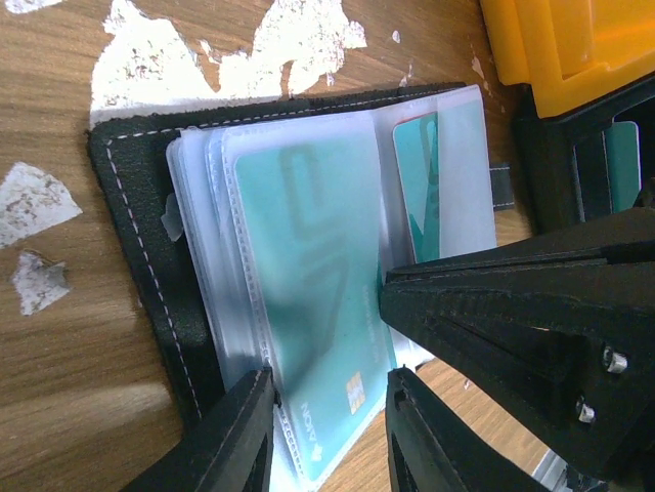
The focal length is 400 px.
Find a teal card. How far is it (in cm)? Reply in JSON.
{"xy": [310, 195], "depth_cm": 10.0}
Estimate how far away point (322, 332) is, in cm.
10.8
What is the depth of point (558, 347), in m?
0.13
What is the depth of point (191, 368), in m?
0.09
